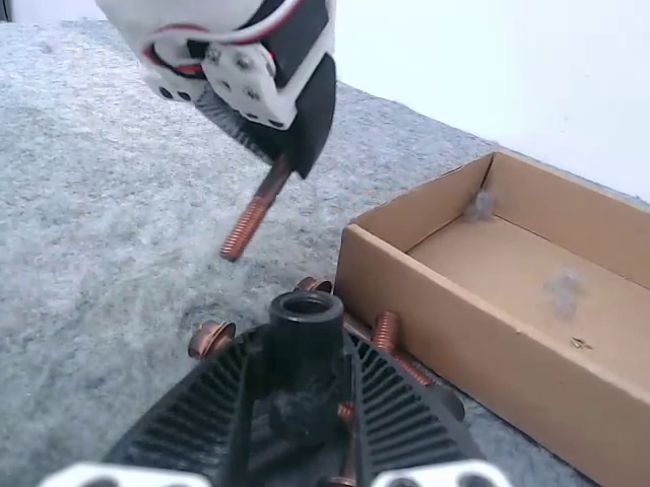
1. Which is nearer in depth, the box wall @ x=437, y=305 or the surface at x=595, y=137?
The box wall @ x=437, y=305
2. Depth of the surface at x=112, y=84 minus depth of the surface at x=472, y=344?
0.214 meters
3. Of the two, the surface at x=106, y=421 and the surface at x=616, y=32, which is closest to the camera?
The surface at x=106, y=421
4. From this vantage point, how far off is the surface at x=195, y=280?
0.206 meters
